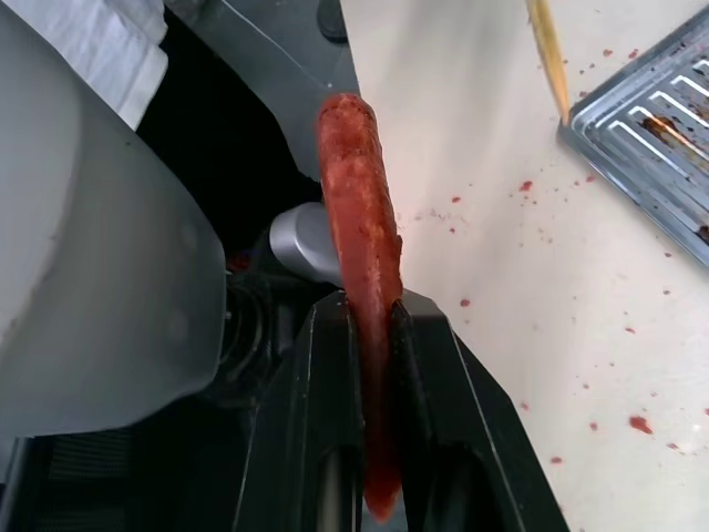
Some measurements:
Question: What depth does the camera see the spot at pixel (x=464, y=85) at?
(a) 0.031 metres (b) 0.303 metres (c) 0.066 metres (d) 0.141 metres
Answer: (b) 0.303 metres

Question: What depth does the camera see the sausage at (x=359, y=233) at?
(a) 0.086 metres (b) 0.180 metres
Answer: (a) 0.086 metres

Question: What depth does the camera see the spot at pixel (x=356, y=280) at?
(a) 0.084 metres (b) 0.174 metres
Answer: (a) 0.084 metres

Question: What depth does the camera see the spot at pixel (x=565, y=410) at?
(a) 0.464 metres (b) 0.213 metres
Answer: (b) 0.213 metres

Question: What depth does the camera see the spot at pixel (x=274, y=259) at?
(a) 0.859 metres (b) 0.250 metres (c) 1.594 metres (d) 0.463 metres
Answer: (d) 0.463 metres

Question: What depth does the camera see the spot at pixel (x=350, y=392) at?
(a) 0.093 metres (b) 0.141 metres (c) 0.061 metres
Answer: (c) 0.061 metres

